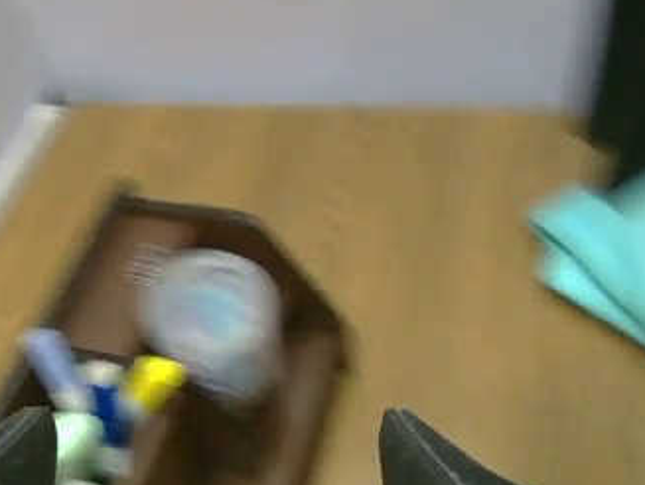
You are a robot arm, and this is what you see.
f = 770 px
How do the spot at pixel 379,156 and the spot at pixel 302,328 compare, which is closer to the camera?
spot at pixel 302,328
How far away from the viewer does the spot at pixel 314,249 sit? (Unit: millimeters)
578
Are the camera and the spot at pixel 103,314 less than 890 mm apart? Answer yes or no.
Yes
What's the 3D distance the spot at pixel 535,357 to the spot at pixel 103,314? (Unit: millimeters)
267
Estimate the distance from the camera to the spot at pixel 535,357. (Unit: millimeters)
488
Which is farther out, the spot at pixel 200,399 or the spot at pixel 103,174?
spot at pixel 103,174
distance from the spot at pixel 302,328 to the spot at pixel 103,174? (Unit: millimeters)
308
